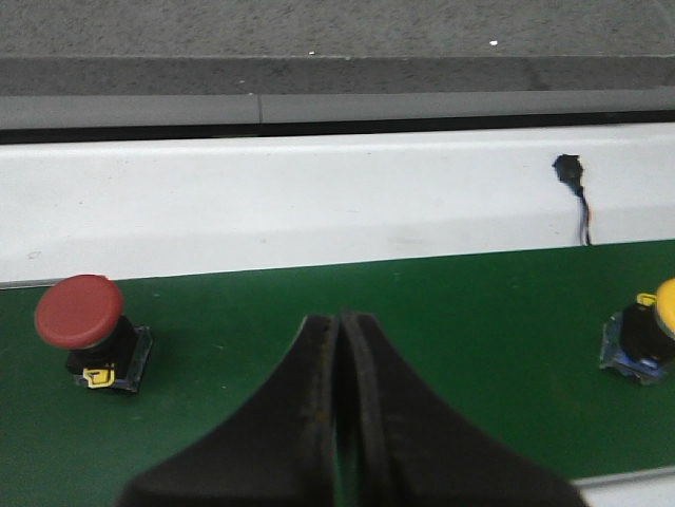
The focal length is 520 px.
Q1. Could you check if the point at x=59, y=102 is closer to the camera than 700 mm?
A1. yes

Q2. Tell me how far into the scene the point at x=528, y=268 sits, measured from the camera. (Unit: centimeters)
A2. 35.3 cm

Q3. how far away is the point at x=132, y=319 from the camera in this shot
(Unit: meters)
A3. 0.315 m

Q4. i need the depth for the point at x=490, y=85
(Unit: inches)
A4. 18.0 in

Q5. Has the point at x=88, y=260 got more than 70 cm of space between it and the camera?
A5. no

